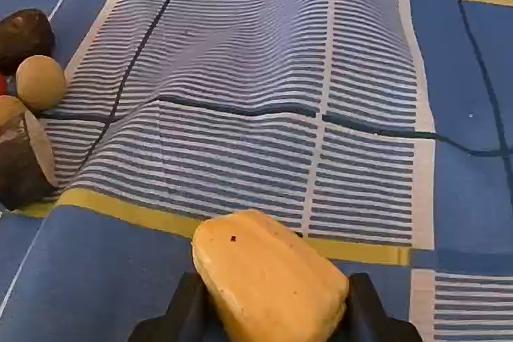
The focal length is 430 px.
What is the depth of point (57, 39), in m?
0.207
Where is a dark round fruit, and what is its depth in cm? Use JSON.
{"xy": [24, 33], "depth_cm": 18.6}
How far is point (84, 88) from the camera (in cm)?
18.3
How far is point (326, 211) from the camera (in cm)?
14.1
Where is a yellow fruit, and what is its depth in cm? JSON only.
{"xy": [277, 295], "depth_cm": 10.7}
